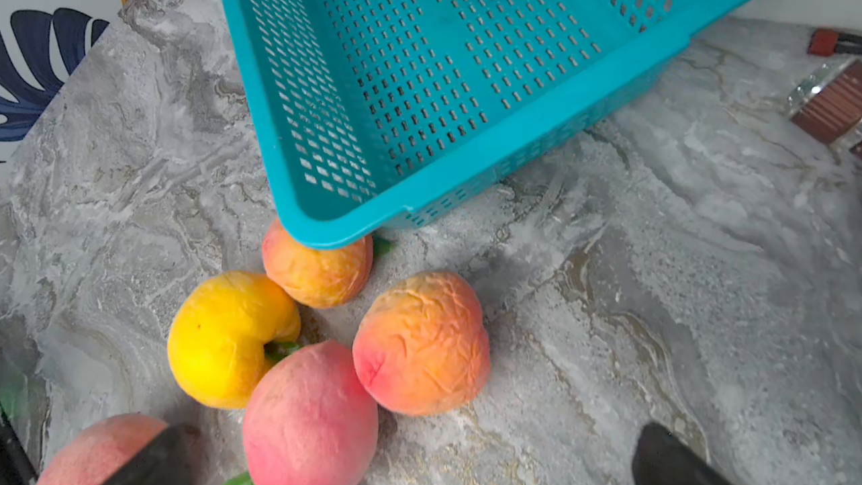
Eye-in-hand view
(1) Would at least one of these be false in the camera view: 'the brown tap fitting is left of the gripper', 'the gripper is right of the brown tap fitting'?
Solution: yes
(2) Compared with the right side of the image, does the left side show less or more of the brown tap fitting?
Solution: less
